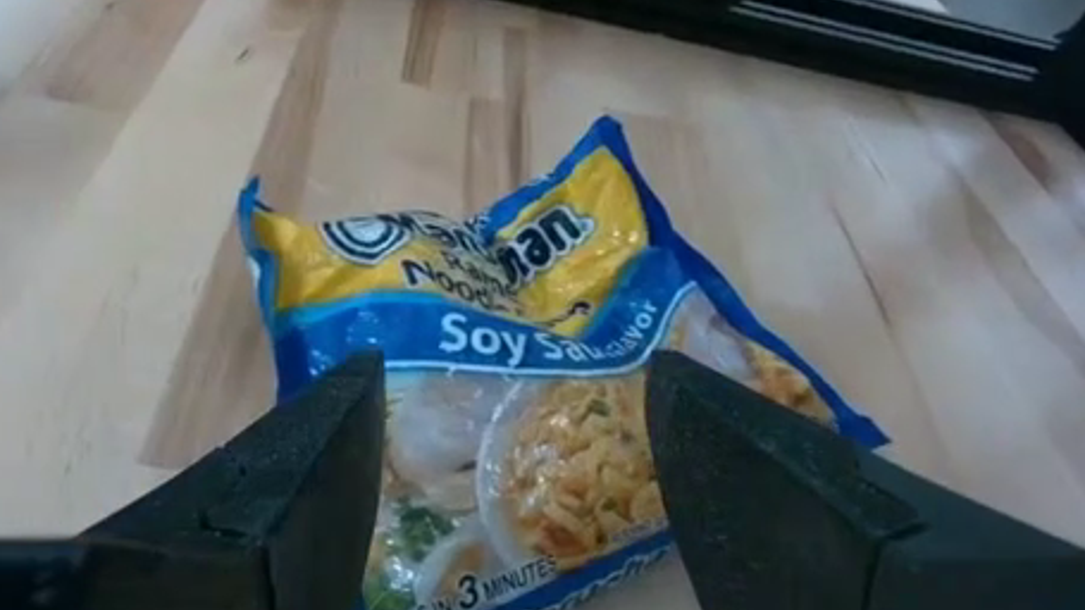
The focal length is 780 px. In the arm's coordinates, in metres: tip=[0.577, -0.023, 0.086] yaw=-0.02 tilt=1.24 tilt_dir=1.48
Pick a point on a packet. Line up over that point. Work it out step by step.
Packet: at (470, 308)
Spot straight below the gripper: (438, 580)
Gap right in the picture ≈ 0.004 m
Gap up in the picture ≈ 0.056 m
Picture right, in the arm's axes = (cos(yaw), sin(yaw)) = (cos(-0.02), sin(-0.02)) = (1.000, -0.020)
Picture up, in the arm's axes = (-sin(yaw), cos(yaw)) = (0.020, 1.000)
Move = gap right * picture right + gap up * picture up = 0.004 * (1.000, -0.020) + 0.056 * (0.020, 1.000) = (0.005, 0.056) m
Goal = tip + move = (0.577, -0.023) + (0.005, 0.056) = (0.582, 0.033) m
Distance to move = sqrt(0.005^2 + 0.056^2) = 0.056 m
Already lined up (within 0.02 m)? 0.056 >= 0.02, so no
